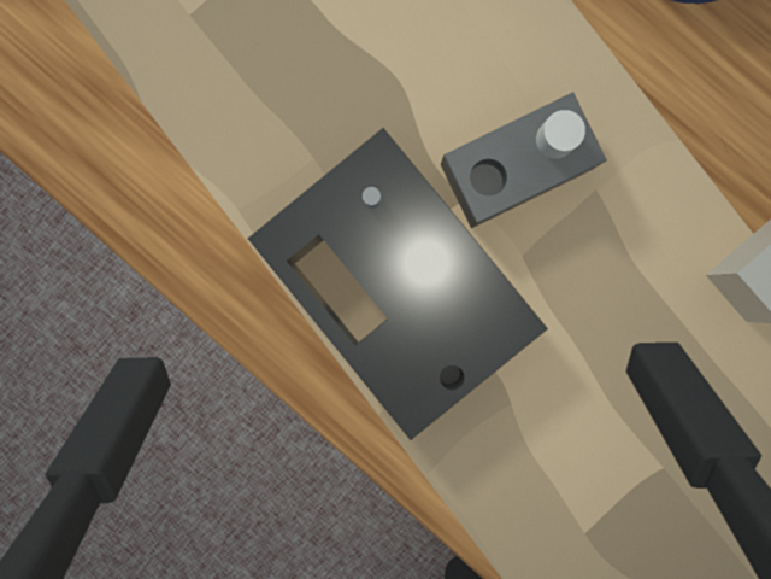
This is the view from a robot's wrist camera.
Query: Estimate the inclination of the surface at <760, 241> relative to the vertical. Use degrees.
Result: 0
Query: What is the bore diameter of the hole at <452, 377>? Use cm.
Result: 1.3
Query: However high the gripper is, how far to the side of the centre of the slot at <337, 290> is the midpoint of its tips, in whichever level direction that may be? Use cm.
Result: 3.5
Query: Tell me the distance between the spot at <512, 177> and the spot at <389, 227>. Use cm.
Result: 6.8
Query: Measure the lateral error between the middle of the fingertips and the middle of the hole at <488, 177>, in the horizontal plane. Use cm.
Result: 8.9
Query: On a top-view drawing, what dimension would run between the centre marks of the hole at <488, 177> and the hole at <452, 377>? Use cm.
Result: 10.4
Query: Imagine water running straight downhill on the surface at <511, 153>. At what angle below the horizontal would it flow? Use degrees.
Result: 0
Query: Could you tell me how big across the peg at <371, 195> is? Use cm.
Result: 0.9
